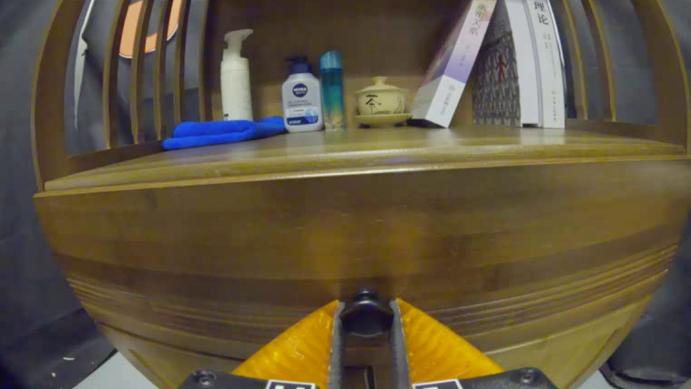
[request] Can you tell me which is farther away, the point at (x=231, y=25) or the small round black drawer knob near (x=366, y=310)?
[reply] the point at (x=231, y=25)
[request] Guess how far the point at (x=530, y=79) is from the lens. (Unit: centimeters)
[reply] 30.1cm
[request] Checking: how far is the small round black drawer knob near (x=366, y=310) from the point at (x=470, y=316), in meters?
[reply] 0.071m
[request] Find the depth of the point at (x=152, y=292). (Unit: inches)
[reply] 6.6in
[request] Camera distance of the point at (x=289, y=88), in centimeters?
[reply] 46.2cm
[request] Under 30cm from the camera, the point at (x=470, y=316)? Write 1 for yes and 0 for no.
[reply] 1
